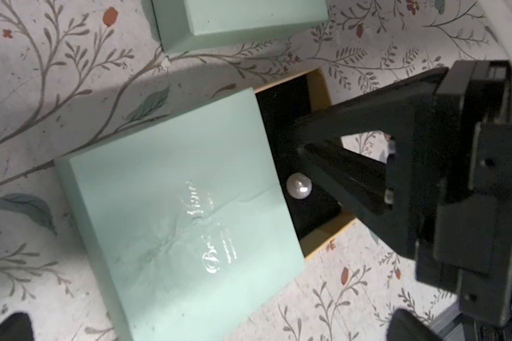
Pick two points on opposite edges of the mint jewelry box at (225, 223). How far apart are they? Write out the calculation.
Actual span ≈ 9.1 cm
Edges: (185, 112), (257, 309)
Span in the image = √((257 − 185)² + (309 − 112)²) = 210 px
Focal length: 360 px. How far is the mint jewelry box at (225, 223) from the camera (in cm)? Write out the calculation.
Distance = focal length × actual span / span in the image = 360 × 9.1 / 210 = 15.6 cm
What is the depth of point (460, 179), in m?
0.12
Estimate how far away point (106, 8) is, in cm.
17.9
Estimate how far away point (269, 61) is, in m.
0.23
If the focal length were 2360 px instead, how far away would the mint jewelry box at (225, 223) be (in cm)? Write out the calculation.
Distance = focal length × actual span / span in the image = 2360 × 9.1 / 210 = 102.3 cm
